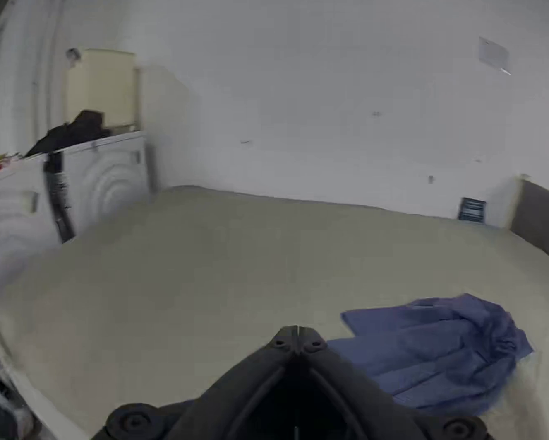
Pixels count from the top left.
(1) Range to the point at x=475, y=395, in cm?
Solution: 21.4 centimeters
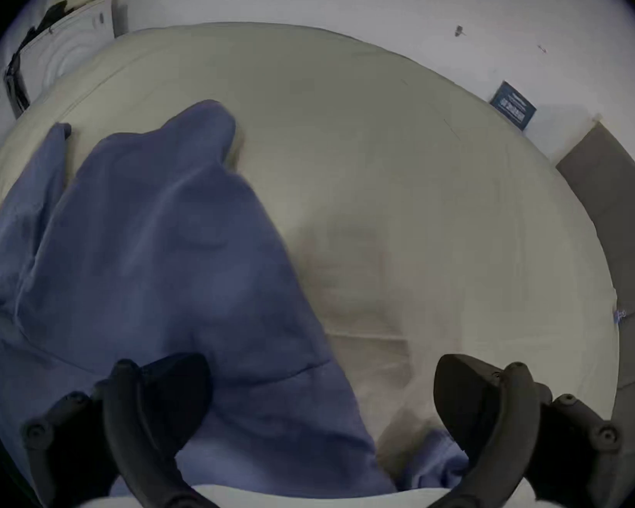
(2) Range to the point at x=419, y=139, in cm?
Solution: 18.5 centimeters
